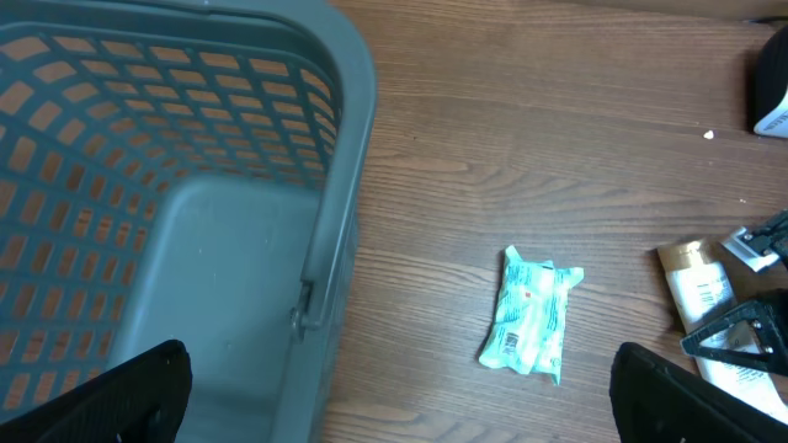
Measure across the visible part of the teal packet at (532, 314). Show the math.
Physical size ≈ 11.3 cm
Endpoints: (519, 371), (545, 263)
Size in the image = sqrt((545 - 519)^2 + (371 - 263)^2) = 111 px
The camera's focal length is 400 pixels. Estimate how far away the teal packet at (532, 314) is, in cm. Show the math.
Distance = focal length * physical size / size in the image = 400 * 11.3 / 111 = 40.7 cm
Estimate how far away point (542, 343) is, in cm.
39.7
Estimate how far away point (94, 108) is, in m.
0.33
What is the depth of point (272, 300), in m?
0.43
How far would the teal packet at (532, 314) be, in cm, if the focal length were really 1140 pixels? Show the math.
Distance = focal length * physical size / size in the image = 1140 * 11.3 / 111 = 116.1 cm
